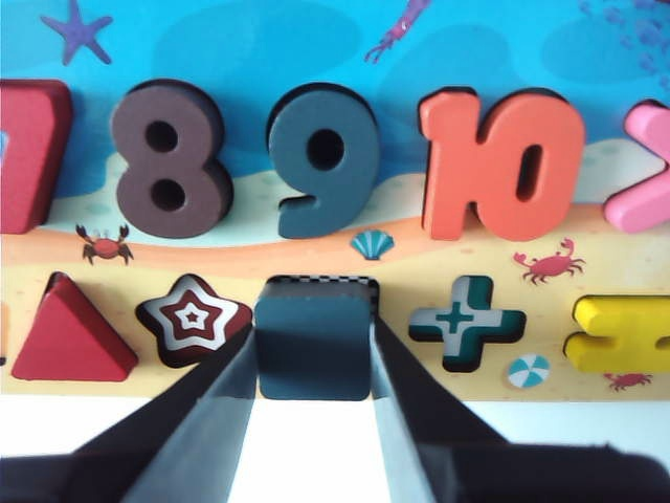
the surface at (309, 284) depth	131 millimetres
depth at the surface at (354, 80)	119 millimetres
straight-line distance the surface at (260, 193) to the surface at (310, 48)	39 millimetres
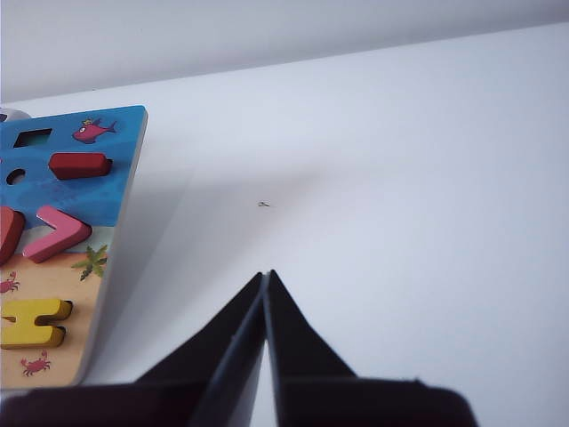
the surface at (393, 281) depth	214 millimetres
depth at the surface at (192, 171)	337 millimetres
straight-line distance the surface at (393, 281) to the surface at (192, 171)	197 millimetres
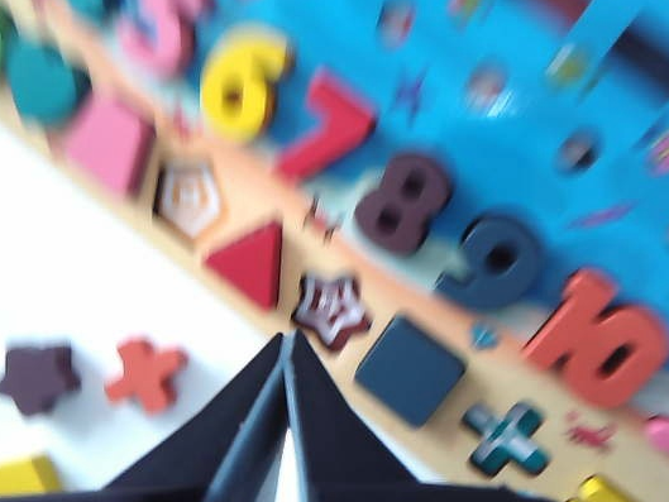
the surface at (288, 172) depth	218 millimetres
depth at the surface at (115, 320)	253 millimetres
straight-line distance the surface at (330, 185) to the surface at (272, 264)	39 millimetres
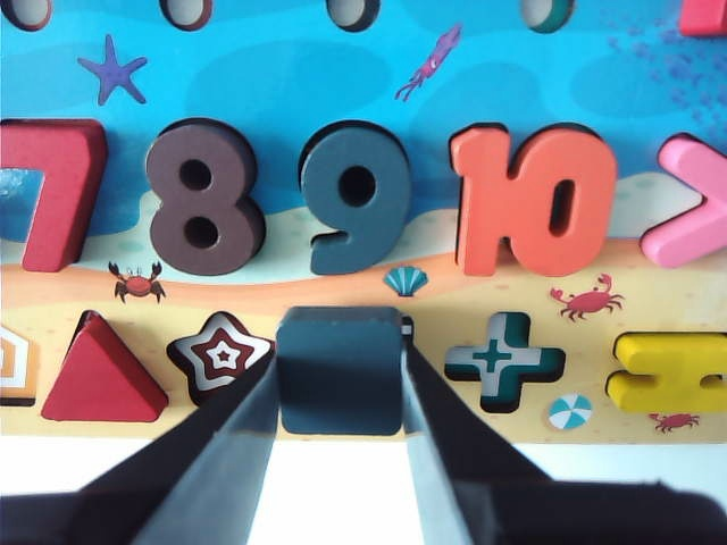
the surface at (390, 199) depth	131 millimetres
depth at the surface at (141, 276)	147 millimetres
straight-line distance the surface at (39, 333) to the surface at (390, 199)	113 millimetres
